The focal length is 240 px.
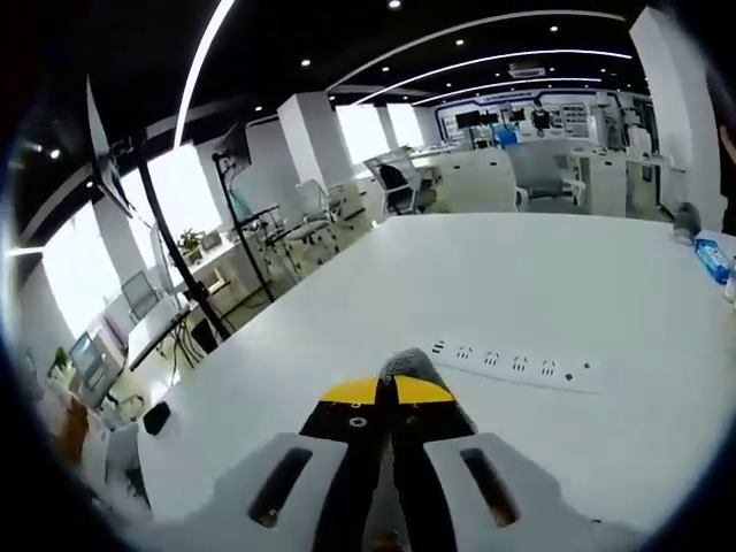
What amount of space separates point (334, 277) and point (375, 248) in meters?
0.17

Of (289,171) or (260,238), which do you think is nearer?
(260,238)

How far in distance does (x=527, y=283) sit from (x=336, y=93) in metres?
5.75

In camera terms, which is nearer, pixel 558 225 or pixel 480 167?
pixel 558 225

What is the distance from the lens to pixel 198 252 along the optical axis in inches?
82.77

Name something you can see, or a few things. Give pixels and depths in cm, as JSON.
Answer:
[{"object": "white power strip", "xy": [518, 366], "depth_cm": 27.0}]

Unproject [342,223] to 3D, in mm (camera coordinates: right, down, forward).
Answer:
(-637, -751, 3980)

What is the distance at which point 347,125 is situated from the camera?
4971 mm

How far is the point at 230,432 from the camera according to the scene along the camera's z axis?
274 mm

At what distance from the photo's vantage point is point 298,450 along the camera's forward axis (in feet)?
0.17

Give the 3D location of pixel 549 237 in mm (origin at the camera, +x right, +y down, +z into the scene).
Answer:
(433, -81, 516)

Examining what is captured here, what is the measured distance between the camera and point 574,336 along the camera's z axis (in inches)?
10.42

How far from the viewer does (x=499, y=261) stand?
500 millimetres

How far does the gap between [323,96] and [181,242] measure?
143.22 inches

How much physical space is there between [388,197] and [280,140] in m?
3.66

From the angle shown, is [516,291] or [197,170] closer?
[516,291]

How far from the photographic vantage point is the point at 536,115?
374.3 cm

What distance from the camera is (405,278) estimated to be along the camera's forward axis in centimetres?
55.8
